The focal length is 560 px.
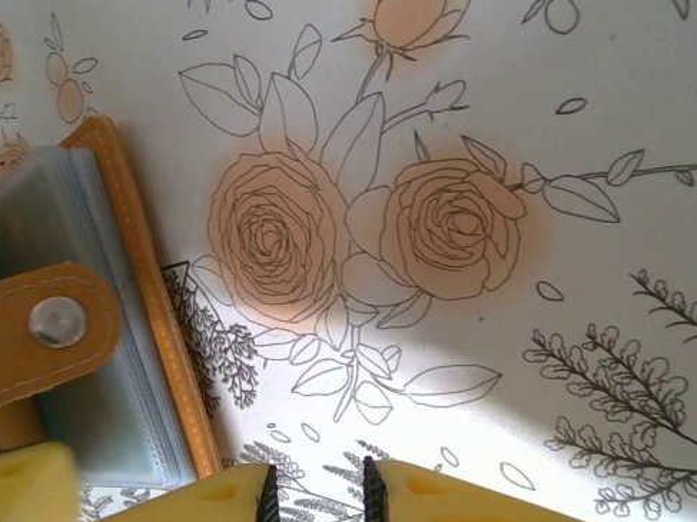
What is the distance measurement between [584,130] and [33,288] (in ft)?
0.324

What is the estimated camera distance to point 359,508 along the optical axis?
0.128m

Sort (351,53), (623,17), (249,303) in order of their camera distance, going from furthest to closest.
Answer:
(249,303) > (351,53) > (623,17)

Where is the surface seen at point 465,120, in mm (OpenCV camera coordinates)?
(20, -24, 97)

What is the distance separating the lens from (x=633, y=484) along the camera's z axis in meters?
0.095

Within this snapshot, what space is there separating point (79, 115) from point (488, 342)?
124mm

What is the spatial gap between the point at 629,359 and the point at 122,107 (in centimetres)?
12.7

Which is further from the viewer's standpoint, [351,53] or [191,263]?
[191,263]

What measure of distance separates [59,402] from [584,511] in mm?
132

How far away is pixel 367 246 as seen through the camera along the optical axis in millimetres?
112

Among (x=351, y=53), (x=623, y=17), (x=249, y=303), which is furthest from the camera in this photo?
(x=249, y=303)

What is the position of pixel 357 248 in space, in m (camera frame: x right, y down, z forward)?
(0.002, -0.003, 0.114)

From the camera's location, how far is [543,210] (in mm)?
94

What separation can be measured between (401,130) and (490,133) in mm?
16

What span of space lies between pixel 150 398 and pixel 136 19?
9.4cm

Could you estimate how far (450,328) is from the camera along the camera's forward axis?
10.7 cm

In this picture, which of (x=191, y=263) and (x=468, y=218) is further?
(x=191, y=263)

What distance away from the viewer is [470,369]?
0.106 metres

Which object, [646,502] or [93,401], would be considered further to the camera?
[93,401]

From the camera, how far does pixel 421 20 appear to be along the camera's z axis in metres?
0.097

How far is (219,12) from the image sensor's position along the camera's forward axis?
11.9 cm

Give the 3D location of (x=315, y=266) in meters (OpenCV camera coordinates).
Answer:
(-0.007, 0.001, 0.120)

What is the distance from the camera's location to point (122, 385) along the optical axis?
13.8 centimetres
